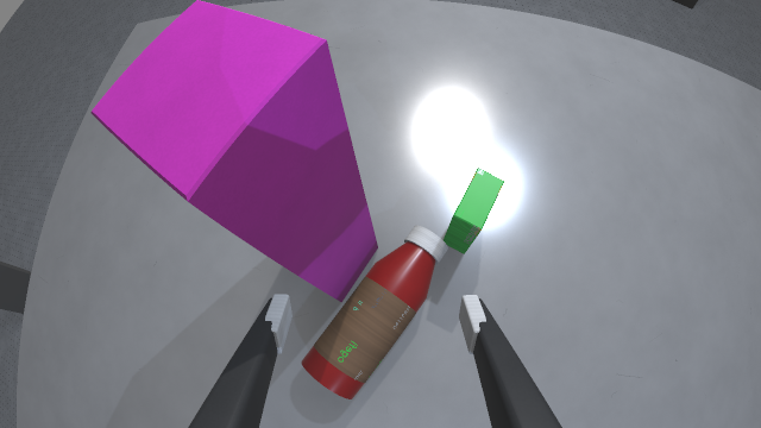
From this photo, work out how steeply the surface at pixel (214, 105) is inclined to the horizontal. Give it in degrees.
Approximately 0 degrees.

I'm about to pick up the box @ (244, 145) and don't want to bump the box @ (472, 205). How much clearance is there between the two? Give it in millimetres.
Approximately 51 mm.

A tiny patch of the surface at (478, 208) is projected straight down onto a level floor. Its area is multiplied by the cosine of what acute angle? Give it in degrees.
Approximately 0 degrees.

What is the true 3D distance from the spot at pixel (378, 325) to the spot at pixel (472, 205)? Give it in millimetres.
Approximately 97 mm.

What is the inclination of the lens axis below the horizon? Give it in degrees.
Approximately 70 degrees.

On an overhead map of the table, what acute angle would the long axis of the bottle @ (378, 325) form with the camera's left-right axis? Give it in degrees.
Approximately 54 degrees.

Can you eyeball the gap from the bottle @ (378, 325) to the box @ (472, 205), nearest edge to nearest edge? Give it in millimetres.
Approximately 8 mm.

